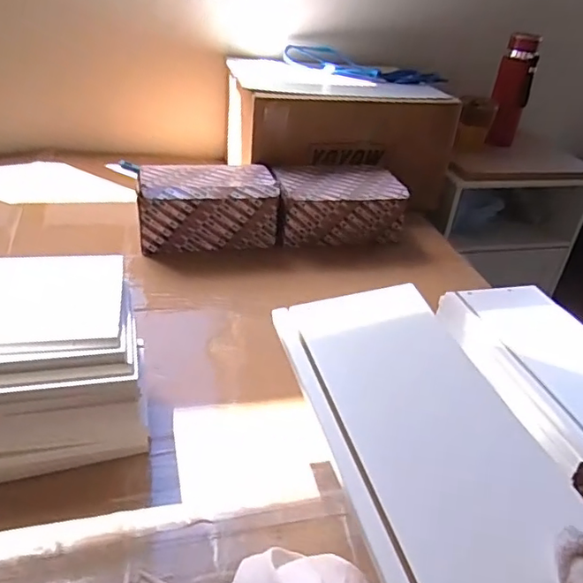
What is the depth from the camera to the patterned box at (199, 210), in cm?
99.4
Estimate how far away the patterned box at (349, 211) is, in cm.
106.1
